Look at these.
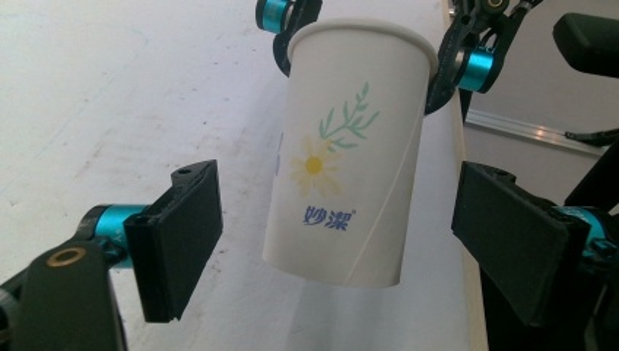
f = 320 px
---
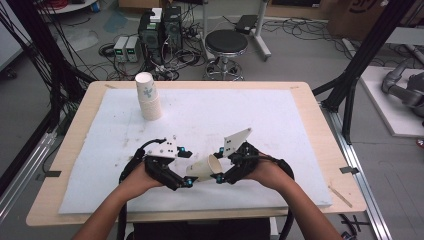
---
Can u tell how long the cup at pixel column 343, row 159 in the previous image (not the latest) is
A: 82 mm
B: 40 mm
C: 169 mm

A

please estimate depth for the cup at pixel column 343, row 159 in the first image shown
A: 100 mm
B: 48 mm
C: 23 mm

A

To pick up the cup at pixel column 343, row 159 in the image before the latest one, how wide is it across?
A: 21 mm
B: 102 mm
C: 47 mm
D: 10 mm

C

